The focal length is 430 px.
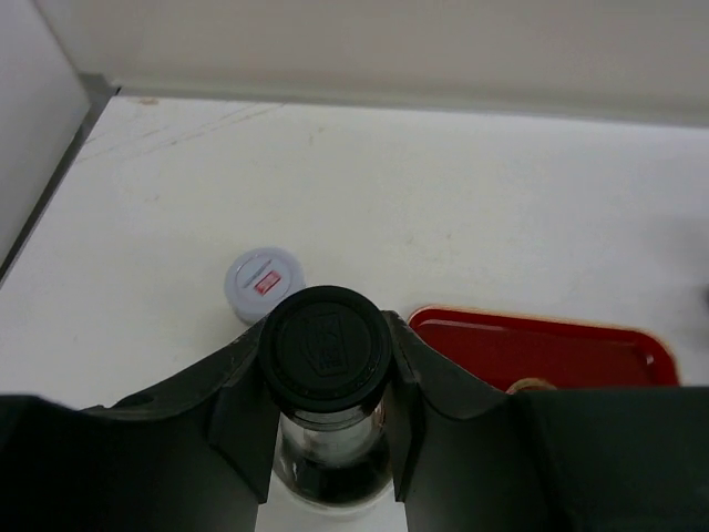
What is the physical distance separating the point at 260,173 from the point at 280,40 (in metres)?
0.179

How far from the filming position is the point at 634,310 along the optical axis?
42.1 centimetres

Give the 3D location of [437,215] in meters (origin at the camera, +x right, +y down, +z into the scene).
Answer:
(0.101, -0.063, 0.483)

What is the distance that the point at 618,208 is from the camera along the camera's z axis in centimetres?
48.3

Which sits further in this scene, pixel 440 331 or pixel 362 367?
pixel 440 331

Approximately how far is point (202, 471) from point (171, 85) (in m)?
0.668

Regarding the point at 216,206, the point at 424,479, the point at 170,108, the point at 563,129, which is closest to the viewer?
the point at 424,479

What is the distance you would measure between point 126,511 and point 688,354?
0.493 m

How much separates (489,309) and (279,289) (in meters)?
0.214

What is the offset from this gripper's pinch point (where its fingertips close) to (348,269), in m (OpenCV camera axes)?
(0.007, -0.019, 0.300)

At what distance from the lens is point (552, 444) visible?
0.033m

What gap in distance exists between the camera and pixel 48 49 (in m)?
0.569

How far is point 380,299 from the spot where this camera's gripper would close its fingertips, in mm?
285

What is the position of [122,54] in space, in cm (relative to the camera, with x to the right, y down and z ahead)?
(-31.0, -30.1, 59.2)

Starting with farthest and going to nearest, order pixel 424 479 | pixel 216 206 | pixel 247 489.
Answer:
pixel 216 206 > pixel 247 489 > pixel 424 479

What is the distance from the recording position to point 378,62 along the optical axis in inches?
21.95

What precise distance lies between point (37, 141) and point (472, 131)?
1.866 feet

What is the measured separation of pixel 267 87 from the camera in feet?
1.982

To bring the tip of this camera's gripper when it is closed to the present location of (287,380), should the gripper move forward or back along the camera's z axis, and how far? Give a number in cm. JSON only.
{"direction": "back", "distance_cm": 4.9}

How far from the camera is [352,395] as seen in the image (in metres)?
0.099

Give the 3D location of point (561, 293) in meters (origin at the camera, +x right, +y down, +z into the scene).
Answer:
(0.216, 0.021, 0.432)

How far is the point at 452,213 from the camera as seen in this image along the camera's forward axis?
483mm

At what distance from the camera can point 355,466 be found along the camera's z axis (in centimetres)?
15.2

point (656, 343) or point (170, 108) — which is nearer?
point (656, 343)

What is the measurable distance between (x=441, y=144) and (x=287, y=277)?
30.5 cm

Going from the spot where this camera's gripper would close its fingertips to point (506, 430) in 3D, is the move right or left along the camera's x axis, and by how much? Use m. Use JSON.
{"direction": "right", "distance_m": 0.020}

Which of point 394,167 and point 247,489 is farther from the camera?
point 394,167
